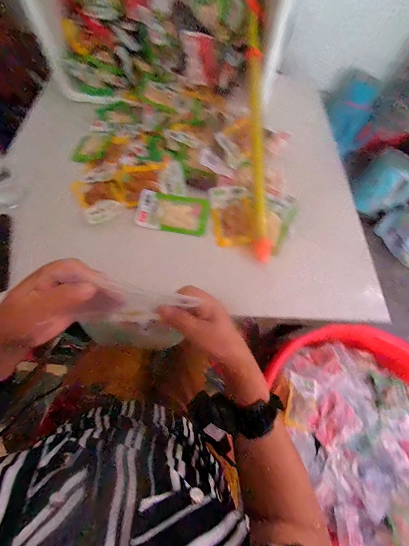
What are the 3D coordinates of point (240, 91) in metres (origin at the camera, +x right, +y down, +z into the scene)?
(0.081, -0.412, 0.549)

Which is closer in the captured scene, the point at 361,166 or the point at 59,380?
the point at 59,380

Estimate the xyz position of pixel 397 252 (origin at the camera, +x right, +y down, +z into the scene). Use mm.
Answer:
(881, -96, 1104)

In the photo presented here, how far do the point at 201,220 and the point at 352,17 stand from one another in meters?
0.863

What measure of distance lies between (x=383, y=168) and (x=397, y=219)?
22.8cm

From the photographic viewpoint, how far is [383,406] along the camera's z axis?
0.726 metres

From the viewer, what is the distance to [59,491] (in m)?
0.196

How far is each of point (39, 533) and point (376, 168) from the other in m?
1.349

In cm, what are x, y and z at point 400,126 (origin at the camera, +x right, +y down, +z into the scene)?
(73.3, -54.7, 90.2)

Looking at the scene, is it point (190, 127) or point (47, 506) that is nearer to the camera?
point (47, 506)

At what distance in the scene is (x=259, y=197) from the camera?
488 mm

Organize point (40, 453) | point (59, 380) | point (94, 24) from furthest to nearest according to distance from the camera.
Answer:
point (94, 24)
point (59, 380)
point (40, 453)

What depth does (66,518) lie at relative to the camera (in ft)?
0.601

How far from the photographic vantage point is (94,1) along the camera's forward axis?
52.9 centimetres

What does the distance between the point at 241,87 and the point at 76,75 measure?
439 mm

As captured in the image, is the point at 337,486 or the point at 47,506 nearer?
the point at 47,506

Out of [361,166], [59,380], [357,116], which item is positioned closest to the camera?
[59,380]

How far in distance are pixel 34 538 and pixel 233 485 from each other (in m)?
0.162

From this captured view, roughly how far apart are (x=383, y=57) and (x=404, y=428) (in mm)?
1161

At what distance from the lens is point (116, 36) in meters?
0.559

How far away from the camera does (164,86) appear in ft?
1.851

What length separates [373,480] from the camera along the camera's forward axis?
0.629 metres

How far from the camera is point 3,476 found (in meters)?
0.193
